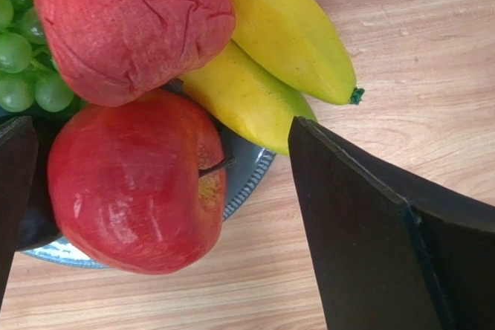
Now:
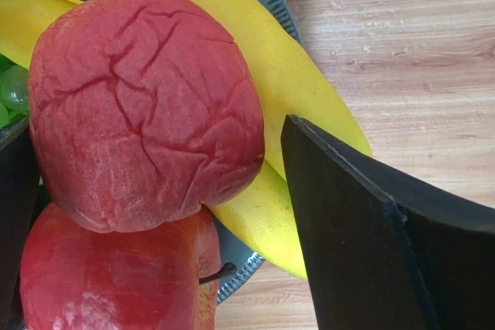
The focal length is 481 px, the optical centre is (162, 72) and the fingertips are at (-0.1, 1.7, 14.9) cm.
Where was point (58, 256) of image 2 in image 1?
[77, 144]
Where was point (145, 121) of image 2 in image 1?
out of view
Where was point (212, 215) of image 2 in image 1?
[209, 115]
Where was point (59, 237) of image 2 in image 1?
[77, 131]
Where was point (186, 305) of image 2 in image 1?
[186, 176]
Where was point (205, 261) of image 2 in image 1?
[207, 155]
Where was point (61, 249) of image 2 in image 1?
[79, 138]
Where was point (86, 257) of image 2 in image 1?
[100, 140]
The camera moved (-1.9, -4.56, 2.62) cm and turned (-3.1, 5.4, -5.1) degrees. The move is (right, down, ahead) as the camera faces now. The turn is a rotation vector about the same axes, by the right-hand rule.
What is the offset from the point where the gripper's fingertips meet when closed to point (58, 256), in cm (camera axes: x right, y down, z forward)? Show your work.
Match in image 1: (77, 144)
Lens distortion: small
Without the rotation = (77, 144) rotated by (3.1, -5.4, 5.1) degrees = (25, 109)
Parallax in y = 109 - 256 = -147 px
Pixels from centre = 109 - 72 = 37 px
Depth = (focal length * move down - pixels from centre * move ahead) / parallax = (481 * (-4.56) - 37 * 2.62) / (-147) = (-2193.36 - 96.94) / (-147) = -2290.3 / (-147) = 15.6 cm
Right of the camera = (x - centre x) * depth / focal length = (58 - 162) * 15.6 / 481 = -3.4 cm
Down from the camera = (y - centre y) * depth / focal length = (256 - 72) * 15.6 / 481 = 6.0 cm
From the fingertips = (right, down, depth) - fingertips = (-3.4, 6.0, 15.6) - (-0.1, 1.7, 14.9) = (-3.3, 4.3, 0.7) cm
Between the fingers? no
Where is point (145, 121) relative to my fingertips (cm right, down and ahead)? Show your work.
Match in image 1: out of view, so can't triangulate
Depth by eye ~ 11.4 cm
Right of the camera = (x - centre x) * depth / focal length = (145 - 162) * 11.4 / 481 = -0.4 cm
Down from the camera = (y - centre y) * depth / focal length = (121 - 72) * 11.4 / 481 = 1.2 cm
From the fingertips = (right, down, depth) - fingertips = (-0.4, 1.2, 11.4) - (-0.1, 1.7, 14.9) = (-0.3, -0.5, -3.5) cm
Between the fingers? no
